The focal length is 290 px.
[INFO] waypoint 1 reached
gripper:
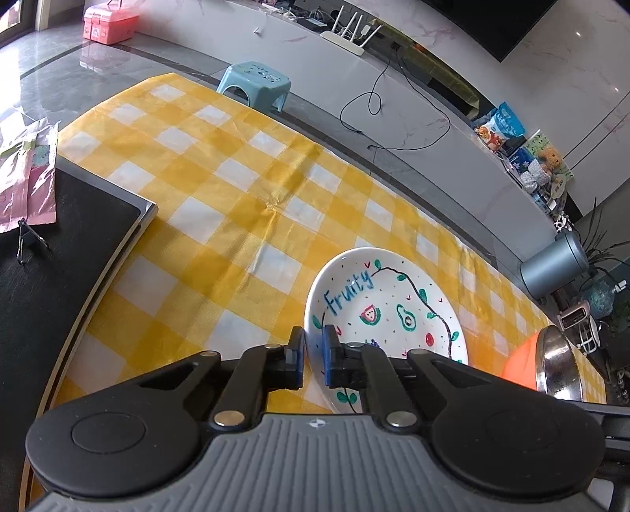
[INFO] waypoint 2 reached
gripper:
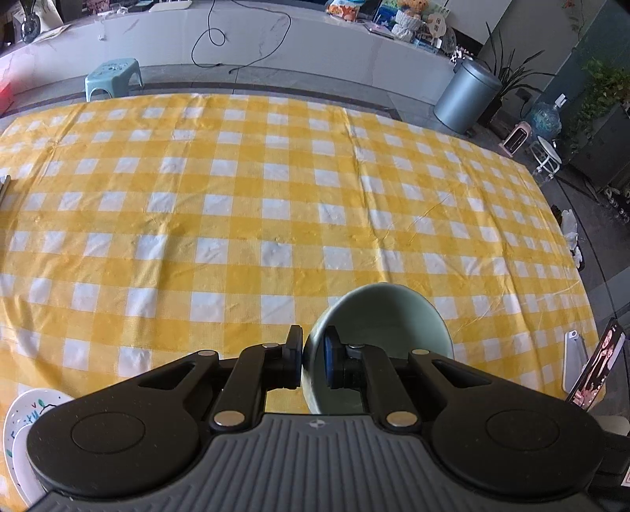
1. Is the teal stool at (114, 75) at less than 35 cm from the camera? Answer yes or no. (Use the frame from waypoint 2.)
No
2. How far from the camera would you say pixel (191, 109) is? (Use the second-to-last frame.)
Roughly 22.8 cm
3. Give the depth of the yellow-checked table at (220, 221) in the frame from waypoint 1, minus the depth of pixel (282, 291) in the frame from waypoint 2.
-7.9 cm
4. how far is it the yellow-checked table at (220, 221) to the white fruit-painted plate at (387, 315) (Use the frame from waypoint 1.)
Roughly 13.0 cm
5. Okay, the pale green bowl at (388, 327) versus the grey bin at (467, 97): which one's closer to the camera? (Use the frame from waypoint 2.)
The pale green bowl
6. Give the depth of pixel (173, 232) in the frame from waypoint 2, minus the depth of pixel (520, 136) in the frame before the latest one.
-88.8 cm
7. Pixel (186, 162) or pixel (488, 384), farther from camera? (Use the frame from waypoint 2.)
Pixel (186, 162)
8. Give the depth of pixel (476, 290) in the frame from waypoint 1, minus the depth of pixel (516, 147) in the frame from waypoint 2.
-110.8 cm
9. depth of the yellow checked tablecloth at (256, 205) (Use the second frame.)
Roughly 30.0 cm
